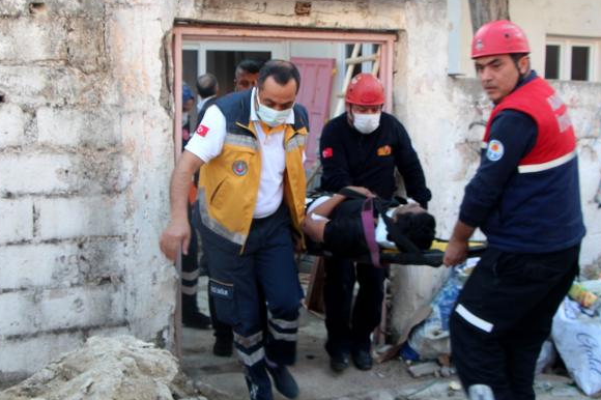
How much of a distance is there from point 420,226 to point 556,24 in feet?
25.1

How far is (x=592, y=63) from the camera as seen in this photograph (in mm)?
12404

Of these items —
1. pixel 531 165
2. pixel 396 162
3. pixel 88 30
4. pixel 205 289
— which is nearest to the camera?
pixel 531 165

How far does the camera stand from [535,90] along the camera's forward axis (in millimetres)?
4215

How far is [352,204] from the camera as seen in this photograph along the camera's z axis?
518 centimetres

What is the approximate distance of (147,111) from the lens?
514 cm

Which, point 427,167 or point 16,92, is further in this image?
point 427,167

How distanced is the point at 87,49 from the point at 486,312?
8.00ft

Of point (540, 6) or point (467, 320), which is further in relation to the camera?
point (540, 6)

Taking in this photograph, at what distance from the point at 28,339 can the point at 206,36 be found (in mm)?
1958

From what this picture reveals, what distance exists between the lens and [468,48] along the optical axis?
10.9 metres

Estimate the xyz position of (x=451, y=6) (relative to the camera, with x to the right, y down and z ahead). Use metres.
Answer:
(1.74, -2.23, 10.92)

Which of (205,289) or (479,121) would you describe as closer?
(479,121)

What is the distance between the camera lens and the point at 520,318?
428cm

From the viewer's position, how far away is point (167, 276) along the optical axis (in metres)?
5.29

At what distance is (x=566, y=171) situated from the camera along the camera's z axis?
422 cm

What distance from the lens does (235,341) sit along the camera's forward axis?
16.1 feet

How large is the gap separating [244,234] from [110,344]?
3.15 feet

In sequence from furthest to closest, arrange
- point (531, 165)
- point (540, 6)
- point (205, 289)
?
point (540, 6), point (205, 289), point (531, 165)

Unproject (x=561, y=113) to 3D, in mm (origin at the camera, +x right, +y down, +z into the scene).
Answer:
(1167, -387, 4212)

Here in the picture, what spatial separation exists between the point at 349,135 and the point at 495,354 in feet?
6.33

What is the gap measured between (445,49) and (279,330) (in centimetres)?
236

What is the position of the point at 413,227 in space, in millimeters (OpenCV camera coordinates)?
(596, 144, 4952)
